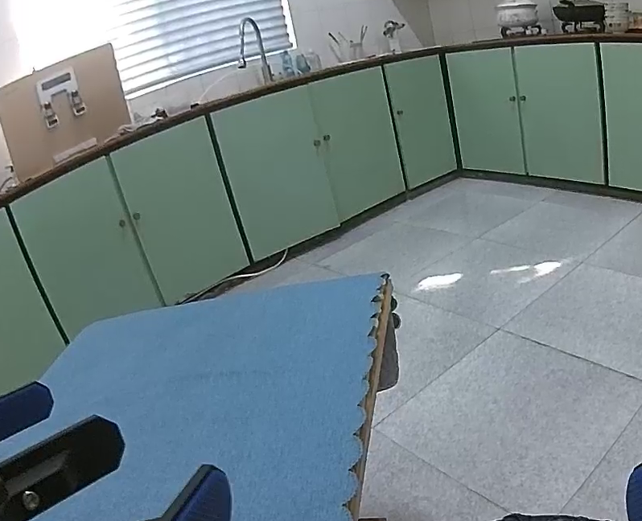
How far is the surface at (590, 137) from me, looking through this camera?
2.02 m.
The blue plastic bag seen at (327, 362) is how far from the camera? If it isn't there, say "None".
None
how far is the surface at (351, 224) from the surface at (290, 188) in real life
0.44 m.
The surface at (380, 149) nearer to the lens than the desk seen at (220, 404)? If it isn't there, say "None".
No.
